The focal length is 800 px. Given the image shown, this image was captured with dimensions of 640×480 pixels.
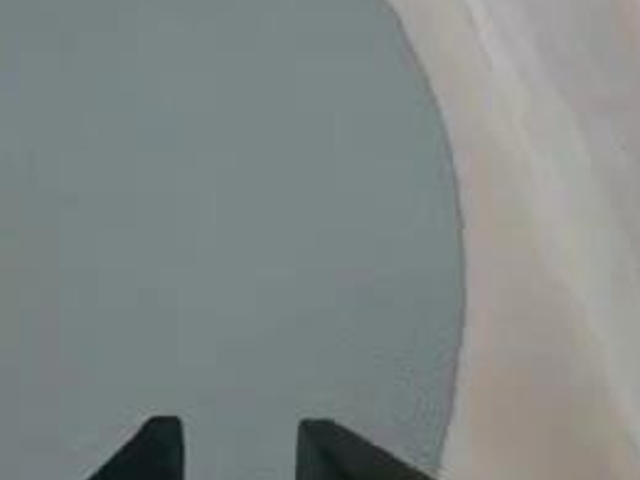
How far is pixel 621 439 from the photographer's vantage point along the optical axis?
233mm

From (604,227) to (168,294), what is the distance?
12.9 centimetres

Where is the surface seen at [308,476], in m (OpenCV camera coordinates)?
(-0.002, 0.030, 0.100)

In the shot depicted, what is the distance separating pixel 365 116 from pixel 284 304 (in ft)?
0.207

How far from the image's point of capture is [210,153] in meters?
0.262

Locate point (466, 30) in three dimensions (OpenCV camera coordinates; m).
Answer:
(0.042, -0.062, 0.261)

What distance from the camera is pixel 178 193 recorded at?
26.1cm

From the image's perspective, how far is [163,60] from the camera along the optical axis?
271mm

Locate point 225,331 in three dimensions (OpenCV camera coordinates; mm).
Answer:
(-30, 29, 250)

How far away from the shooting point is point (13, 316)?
0.850 ft

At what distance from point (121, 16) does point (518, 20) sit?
0.416 feet

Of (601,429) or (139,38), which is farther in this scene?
(139,38)

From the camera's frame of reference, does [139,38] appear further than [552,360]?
Yes

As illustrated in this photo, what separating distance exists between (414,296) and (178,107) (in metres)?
0.098

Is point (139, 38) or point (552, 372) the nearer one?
point (552, 372)

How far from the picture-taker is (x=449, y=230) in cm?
24.9

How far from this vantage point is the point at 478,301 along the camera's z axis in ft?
0.802

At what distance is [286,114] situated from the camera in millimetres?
262

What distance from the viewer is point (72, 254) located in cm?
26.1

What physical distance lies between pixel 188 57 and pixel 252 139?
0.037 m
